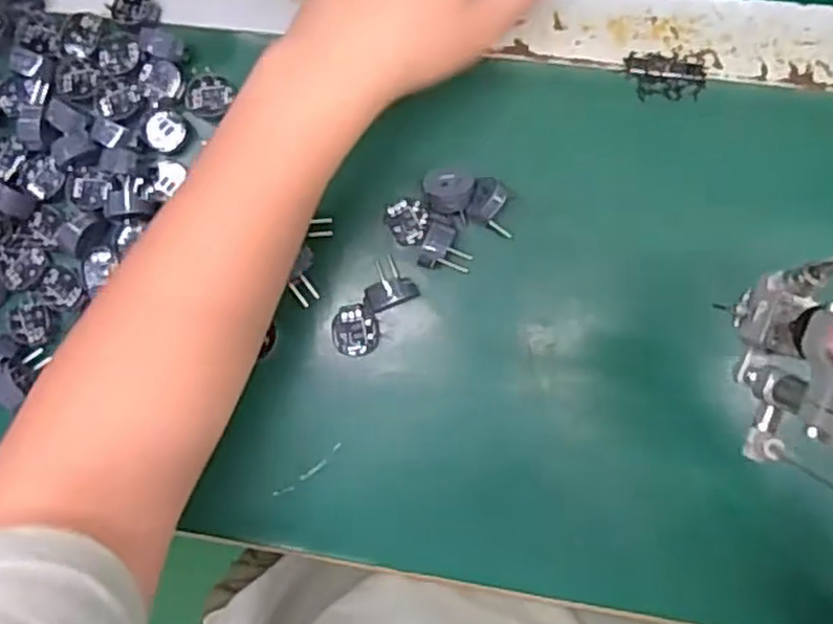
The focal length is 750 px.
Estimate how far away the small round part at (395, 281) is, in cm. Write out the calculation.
Edge pixels: (382, 255), (419, 296)
True size ≈ 3.1 cm
Size in pixels = √((419 - 382)² + (296 - 255)²) = 55 px
Depth = focal length · true size / size in pixels = 750 · 3.1 / 55 = 42.3 cm
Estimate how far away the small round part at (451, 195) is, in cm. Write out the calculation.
Edge pixels: (420, 188), (474, 188)
True size ≈ 3.0 cm
Size in pixels = 474 - 420 = 54 px
Depth = focal length · true size / size in pixels = 750 · 3.0 / 54 = 41.7 cm
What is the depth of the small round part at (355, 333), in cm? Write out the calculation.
Edge pixels: (355, 303), (355, 357)
True size ≈ 3.1 cm
Size in pixels = 357 - 303 = 54 px
Depth = focal length · true size / size in pixels = 750 · 3.1 / 54 = 43.1 cm
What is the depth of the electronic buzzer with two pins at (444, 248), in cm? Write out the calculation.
Edge pixels: (439, 215), (439, 266)
True size ≈ 2.9 cm
Size in pixels = 266 - 215 = 51 px
Depth = focal length · true size / size in pixels = 750 · 2.9 / 51 = 42.6 cm
